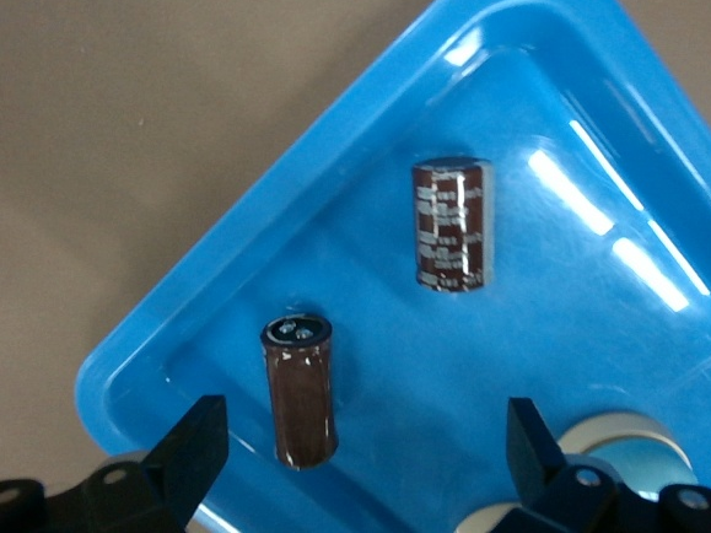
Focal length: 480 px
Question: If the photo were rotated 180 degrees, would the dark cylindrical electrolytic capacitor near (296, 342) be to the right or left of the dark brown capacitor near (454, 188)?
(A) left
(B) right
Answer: B

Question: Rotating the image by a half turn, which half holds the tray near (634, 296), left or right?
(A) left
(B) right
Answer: A

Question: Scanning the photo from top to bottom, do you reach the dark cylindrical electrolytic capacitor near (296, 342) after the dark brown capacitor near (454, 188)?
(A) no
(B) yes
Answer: B

